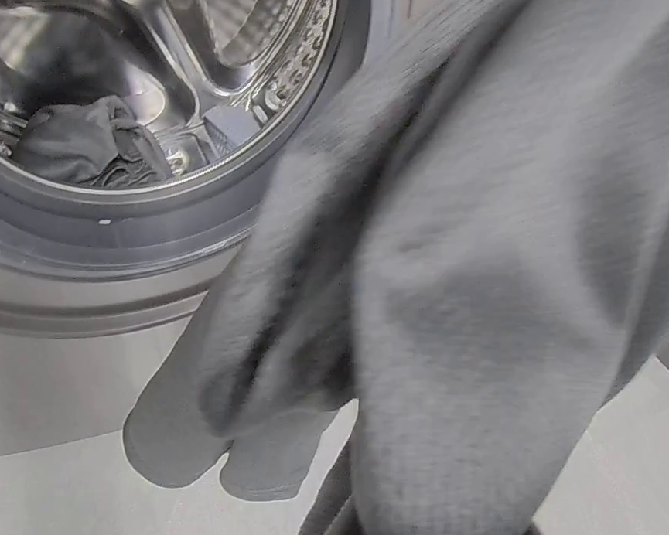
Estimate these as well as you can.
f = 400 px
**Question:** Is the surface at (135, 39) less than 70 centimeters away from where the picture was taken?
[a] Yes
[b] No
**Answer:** [a]

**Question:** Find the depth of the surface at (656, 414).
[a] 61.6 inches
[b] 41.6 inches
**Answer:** [b]

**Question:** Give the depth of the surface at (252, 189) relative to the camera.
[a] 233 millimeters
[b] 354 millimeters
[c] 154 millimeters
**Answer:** [b]

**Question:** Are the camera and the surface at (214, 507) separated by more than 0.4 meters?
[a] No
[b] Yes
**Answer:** [b]

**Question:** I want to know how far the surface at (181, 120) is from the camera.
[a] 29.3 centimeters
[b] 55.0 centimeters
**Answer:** [b]

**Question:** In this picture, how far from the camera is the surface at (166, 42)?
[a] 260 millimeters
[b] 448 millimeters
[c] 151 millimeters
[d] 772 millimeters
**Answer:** [b]

